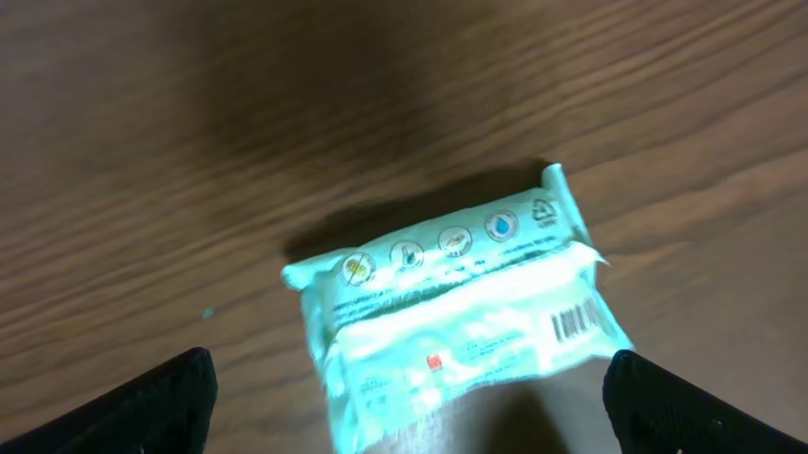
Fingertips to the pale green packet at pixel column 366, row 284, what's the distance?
The fingertips are 6.0 centimetres from the pale green packet at pixel column 366, row 284.
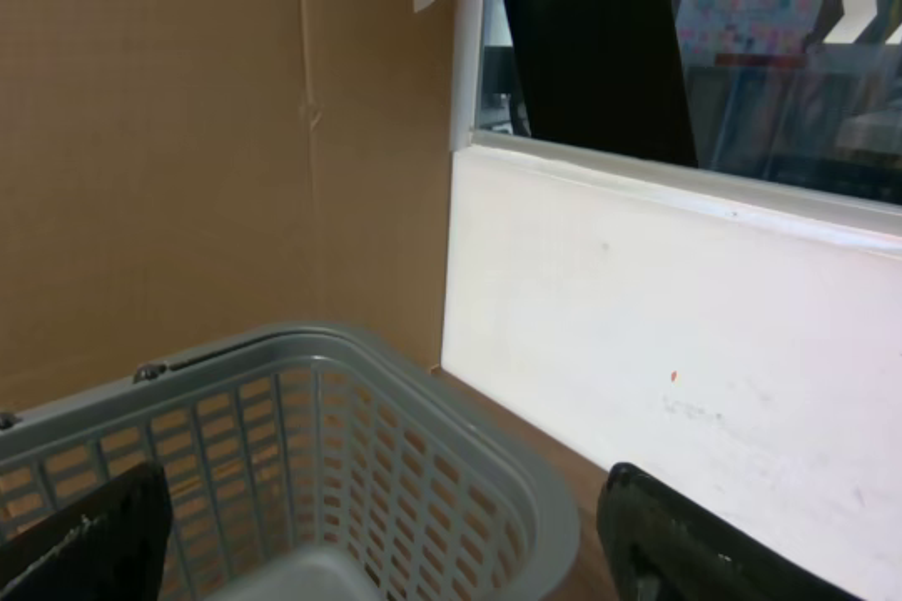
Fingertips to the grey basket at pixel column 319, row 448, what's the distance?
The fingertips are 41.6 centimetres from the grey basket.
